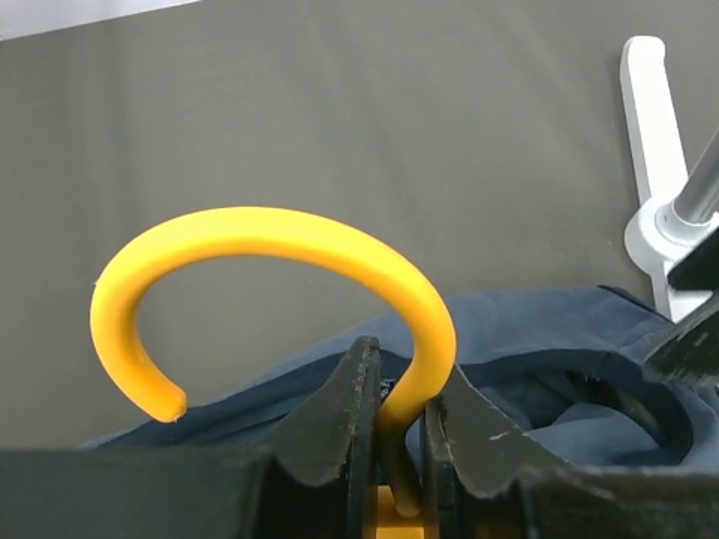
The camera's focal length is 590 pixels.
In the real scene, the spot at [86, 274] and the spot at [48, 327] are separated by 4.1 centimetres, point to point.
The distance from the camera to the spot at [48, 327] is 38.9 centimetres.
Seen from the camera, the spot at [309, 172] lies at a depth of 44.2 centimetres.
Comparing the spot at [47, 83] and the spot at [86, 274], the smaller distance from the camera belongs to the spot at [86, 274].
The spot at [291, 89] has a depth from the camera of 48.5 centimetres.
The direct distance between the spot at [47, 83] and the spot at [587, 439] works out to 49.3 centimetres.
